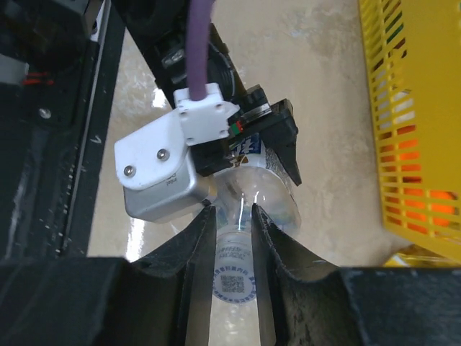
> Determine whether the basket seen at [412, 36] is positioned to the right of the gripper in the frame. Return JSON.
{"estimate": true}
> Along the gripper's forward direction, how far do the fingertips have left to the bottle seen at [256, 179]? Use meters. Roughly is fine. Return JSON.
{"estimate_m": 0.02}
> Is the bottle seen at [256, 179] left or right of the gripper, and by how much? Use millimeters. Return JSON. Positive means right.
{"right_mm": 13}
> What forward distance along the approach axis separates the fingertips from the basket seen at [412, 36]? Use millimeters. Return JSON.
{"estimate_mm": 243}
